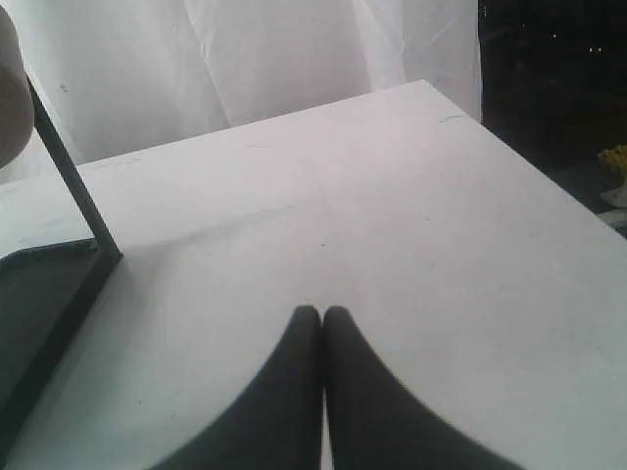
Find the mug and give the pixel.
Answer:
[11,88]

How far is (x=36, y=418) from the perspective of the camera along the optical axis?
0.343 m

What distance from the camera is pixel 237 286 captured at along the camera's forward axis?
0.429 metres

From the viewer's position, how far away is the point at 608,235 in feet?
1.337

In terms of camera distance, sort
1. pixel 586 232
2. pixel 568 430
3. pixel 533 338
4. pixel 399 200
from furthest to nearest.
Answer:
1. pixel 399 200
2. pixel 586 232
3. pixel 533 338
4. pixel 568 430

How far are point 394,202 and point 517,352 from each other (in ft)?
0.699

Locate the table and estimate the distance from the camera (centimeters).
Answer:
[393, 215], 48.3 centimeters

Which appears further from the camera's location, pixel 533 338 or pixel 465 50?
pixel 465 50

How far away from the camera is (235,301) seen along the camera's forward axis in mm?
413

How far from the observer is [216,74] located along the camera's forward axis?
0.763 m

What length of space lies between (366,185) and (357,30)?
32.5cm

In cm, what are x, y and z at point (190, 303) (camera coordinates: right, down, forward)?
(-10.6, 7.6, 42.1)

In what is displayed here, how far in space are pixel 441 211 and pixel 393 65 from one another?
1.282 ft

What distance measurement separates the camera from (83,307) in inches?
16.95

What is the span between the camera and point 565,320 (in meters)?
0.341

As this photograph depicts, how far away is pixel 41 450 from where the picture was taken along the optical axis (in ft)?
1.051

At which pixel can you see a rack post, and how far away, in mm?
(74, 176), 423 mm

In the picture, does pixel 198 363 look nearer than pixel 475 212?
Yes

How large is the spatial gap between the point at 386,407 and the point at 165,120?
78.3 centimetres

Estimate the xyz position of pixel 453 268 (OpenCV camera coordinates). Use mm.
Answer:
(117, 44, 403)
